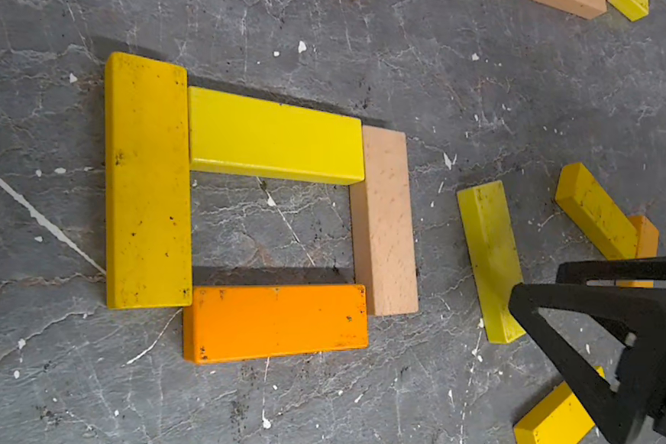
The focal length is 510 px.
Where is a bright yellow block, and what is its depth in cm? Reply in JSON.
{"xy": [150, 254], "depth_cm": 18.9}
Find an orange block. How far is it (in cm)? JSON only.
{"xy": [242, 321], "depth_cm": 20.8}
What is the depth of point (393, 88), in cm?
28.7
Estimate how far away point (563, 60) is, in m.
0.390
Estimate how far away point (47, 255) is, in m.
0.184
